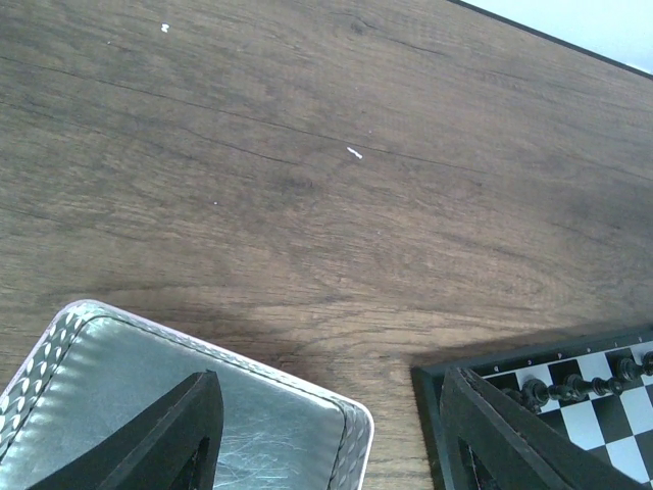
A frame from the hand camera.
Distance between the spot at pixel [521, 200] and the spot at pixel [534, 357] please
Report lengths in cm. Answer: Approximately 15.3 centimeters
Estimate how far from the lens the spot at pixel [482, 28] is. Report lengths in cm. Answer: Approximately 45.4 centimeters
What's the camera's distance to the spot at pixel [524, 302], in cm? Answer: Approximately 34.0 centimeters
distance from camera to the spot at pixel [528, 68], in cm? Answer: Approximately 45.5 centimeters
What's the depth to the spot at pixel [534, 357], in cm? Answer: Approximately 30.3 centimeters
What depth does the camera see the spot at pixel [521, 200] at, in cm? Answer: Approximately 38.0 centimeters
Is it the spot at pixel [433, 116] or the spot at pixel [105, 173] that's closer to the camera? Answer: The spot at pixel [105, 173]
